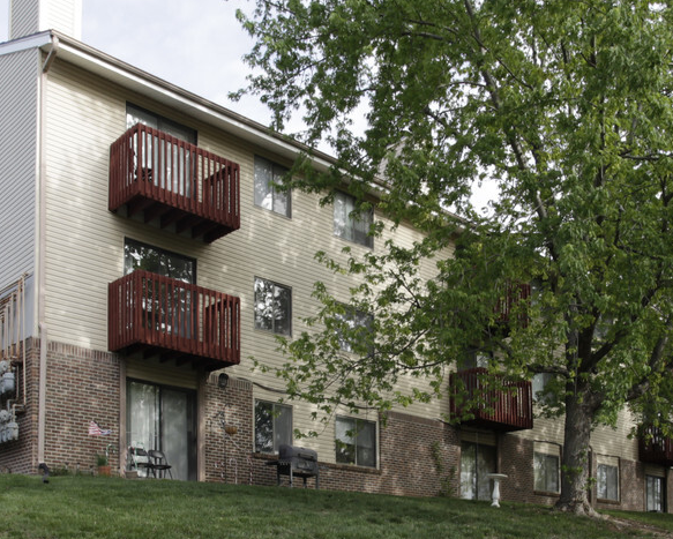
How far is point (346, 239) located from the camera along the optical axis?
77.4 feet

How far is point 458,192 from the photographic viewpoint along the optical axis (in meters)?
15.8

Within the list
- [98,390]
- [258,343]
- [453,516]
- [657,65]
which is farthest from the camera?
[258,343]

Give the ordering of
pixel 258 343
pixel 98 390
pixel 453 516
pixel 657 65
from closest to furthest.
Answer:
1. pixel 657 65
2. pixel 453 516
3. pixel 98 390
4. pixel 258 343

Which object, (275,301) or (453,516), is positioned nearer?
(453,516)

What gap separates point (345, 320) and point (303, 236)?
4674 mm

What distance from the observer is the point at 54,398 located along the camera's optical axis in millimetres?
16868

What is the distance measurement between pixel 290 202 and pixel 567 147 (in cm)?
938

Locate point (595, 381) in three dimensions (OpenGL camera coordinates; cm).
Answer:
(420, -183, -1615)

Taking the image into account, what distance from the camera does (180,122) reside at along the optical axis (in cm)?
2041

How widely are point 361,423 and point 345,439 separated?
0.77 m

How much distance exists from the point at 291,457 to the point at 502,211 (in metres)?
6.15

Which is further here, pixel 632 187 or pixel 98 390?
pixel 98 390

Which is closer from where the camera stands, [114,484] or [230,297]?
[114,484]

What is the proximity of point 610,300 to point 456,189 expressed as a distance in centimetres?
357

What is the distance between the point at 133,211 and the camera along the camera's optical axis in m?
18.8

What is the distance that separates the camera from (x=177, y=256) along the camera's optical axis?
64.8 ft

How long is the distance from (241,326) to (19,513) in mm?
9116

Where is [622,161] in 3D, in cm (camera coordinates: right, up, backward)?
(399, 151, -1397)

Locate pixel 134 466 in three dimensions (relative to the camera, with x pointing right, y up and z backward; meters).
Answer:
(-3.66, -3.57, -17.52)

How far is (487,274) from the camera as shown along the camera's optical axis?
14.8 meters

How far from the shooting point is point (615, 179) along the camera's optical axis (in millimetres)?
14074

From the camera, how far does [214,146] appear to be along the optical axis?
20.9 m
